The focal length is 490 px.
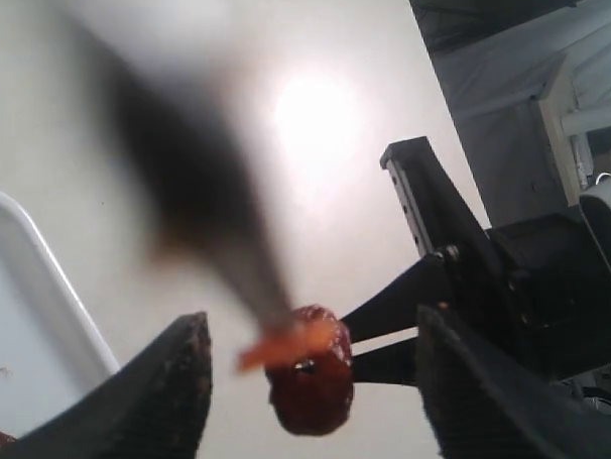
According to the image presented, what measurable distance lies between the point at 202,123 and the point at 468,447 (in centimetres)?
31.4

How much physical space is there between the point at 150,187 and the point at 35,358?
11.9cm

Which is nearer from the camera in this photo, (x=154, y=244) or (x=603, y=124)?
(x=154, y=244)

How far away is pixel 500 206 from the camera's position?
2001 millimetres

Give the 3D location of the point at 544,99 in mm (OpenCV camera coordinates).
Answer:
(791, -430, 1639)

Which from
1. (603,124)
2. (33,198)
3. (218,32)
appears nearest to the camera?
(33,198)

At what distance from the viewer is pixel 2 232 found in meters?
0.241

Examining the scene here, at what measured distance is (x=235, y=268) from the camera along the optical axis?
14.36 inches

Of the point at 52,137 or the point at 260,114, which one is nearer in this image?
the point at 52,137

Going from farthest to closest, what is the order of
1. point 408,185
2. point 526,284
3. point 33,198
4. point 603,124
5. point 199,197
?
point 603,124 → point 199,197 → point 33,198 → point 408,185 → point 526,284

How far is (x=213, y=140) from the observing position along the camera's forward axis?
0.367 metres

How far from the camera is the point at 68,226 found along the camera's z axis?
27.1cm

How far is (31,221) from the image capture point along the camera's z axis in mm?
246

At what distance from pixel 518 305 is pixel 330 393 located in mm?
85

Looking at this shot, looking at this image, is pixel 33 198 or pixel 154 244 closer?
pixel 33 198

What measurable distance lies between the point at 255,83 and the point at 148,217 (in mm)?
166

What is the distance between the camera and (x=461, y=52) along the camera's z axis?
2.106m

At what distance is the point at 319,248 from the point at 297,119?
12.1 cm

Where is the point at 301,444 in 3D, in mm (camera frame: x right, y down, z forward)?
(-3, 165, 391)

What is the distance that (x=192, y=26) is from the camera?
1.215 ft

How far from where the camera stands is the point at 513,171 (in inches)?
76.29

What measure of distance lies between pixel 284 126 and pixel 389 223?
18.9 centimetres

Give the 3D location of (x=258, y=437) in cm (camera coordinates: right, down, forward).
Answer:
(-3.3, 14.5, 35.7)
